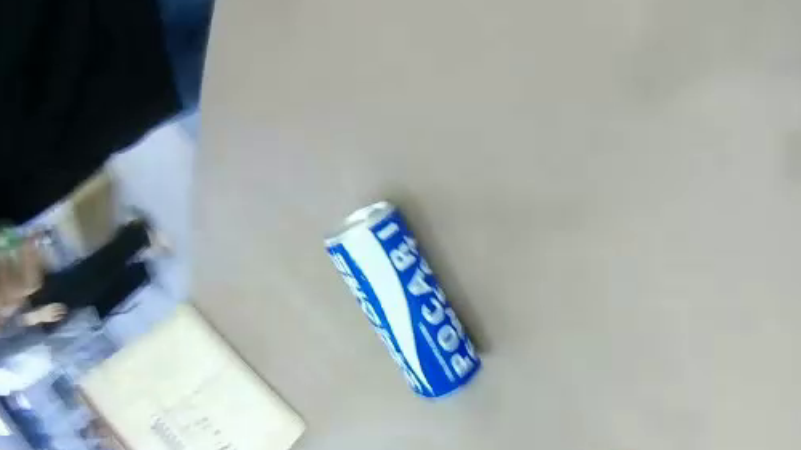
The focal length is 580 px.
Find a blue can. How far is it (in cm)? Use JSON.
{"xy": [404, 300], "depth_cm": 36.1}
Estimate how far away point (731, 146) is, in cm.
21.2
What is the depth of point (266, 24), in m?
0.346
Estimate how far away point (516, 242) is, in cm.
32.7
